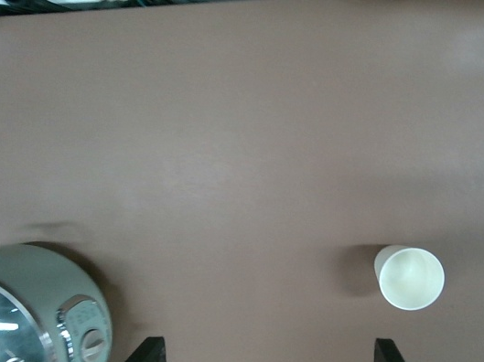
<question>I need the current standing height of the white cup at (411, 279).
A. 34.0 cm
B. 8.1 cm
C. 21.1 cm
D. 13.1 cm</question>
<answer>B. 8.1 cm</answer>
